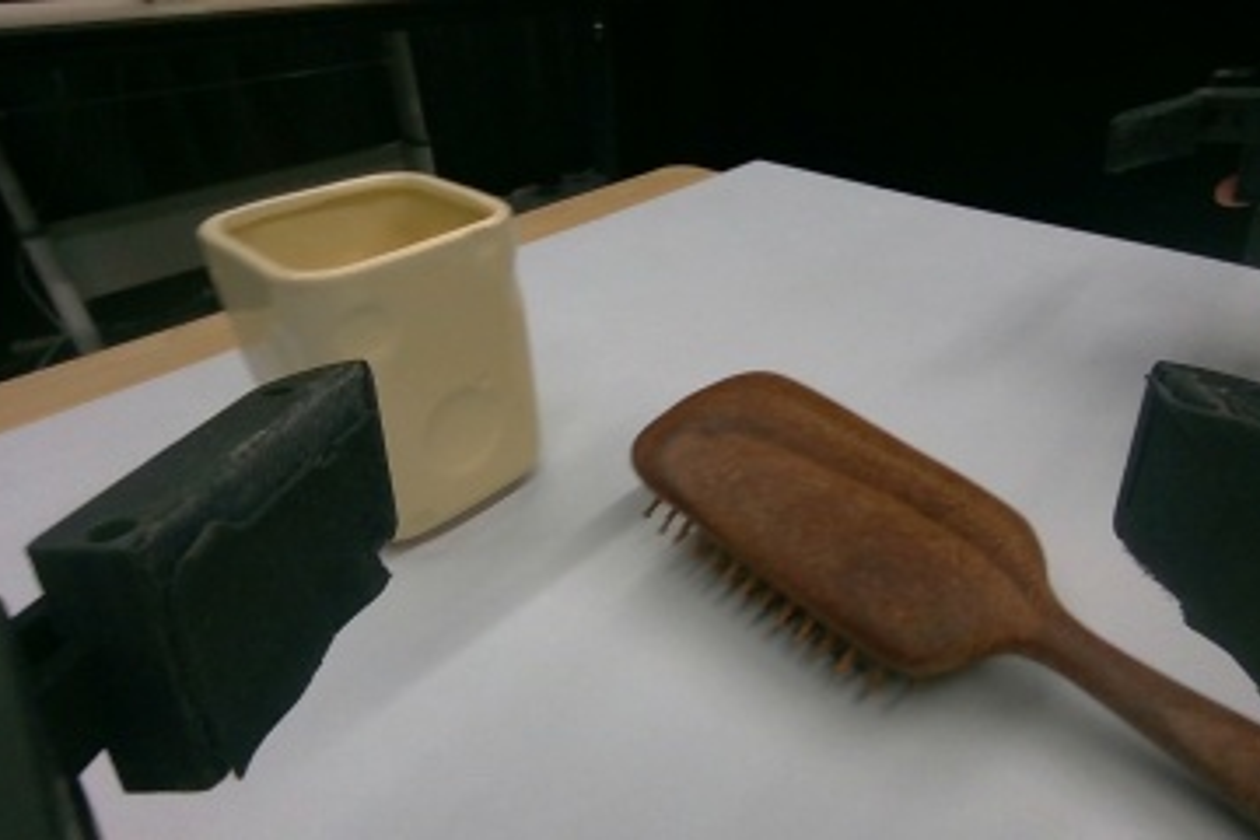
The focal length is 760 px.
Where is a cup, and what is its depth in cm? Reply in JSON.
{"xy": [362, 267], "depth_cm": 21.9}
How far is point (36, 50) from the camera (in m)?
0.82
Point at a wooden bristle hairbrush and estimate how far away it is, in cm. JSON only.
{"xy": [876, 551], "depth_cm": 22.3}
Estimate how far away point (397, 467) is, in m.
0.25
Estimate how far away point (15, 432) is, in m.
0.34
